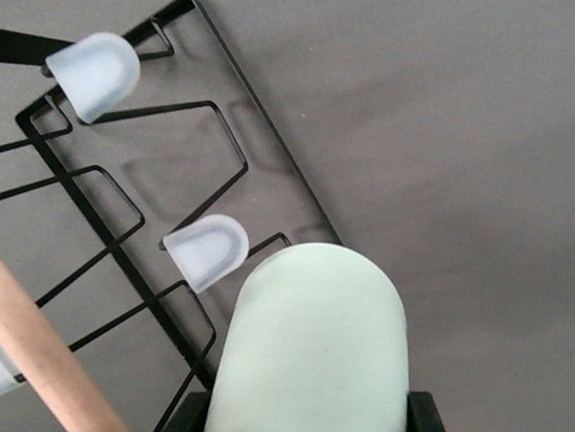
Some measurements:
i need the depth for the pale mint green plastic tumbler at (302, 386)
around 121 millimetres

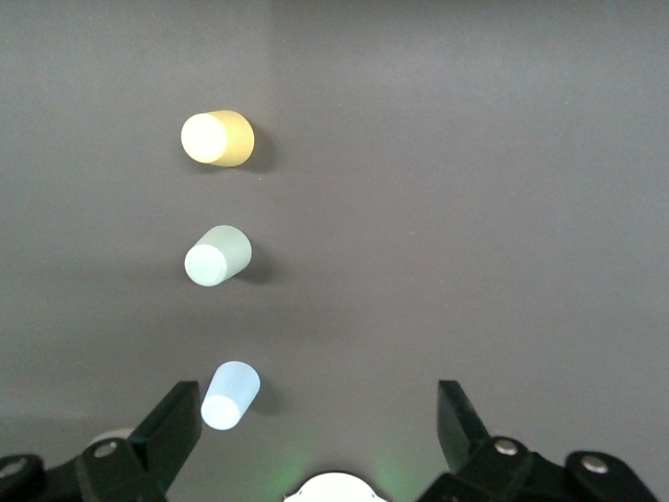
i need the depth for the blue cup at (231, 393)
around 583 millimetres

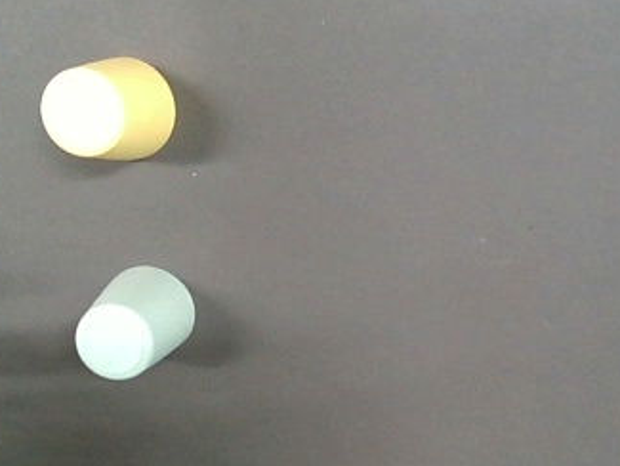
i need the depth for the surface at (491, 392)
around 598 millimetres

